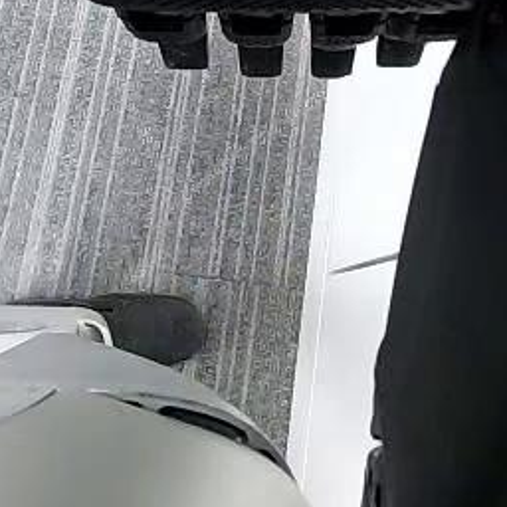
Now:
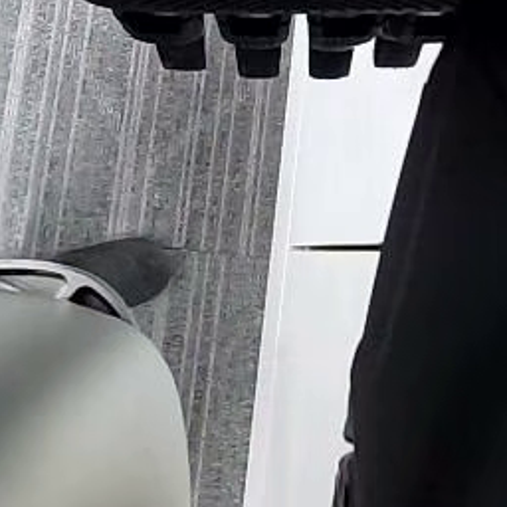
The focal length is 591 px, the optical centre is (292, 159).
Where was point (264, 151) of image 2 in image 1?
[299, 182]
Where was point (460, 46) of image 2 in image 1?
on the gripper
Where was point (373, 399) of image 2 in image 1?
on the gripper
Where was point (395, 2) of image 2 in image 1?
on the gripper
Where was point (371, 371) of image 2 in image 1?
on the gripper
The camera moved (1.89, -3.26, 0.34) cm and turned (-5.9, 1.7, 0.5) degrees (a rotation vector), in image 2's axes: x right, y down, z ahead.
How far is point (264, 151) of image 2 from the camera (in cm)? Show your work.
In image 1: (299, 182)
Lens distortion: small
With the camera's turn undone = (299, 182) rotated by (5.9, -1.7, -0.5) degrees = (281, 121)
Disparity in y = 121 - 151 = -30 px
Pixels from centre = 121 - 159 = -38 px
Depth = (focal length * move down - pixels from centre * move ahead) / disparity = (591 * (-3.26) - (-38) * 0.34) / (-30) = (-1926.66 - (-12.92)) / (-30) = -1913.74 / (-30) = 63.8 cm
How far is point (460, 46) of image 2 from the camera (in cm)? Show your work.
In image 1: it moves with the camera, so can't triangulate
Depth by eye ~ 5.8 cm
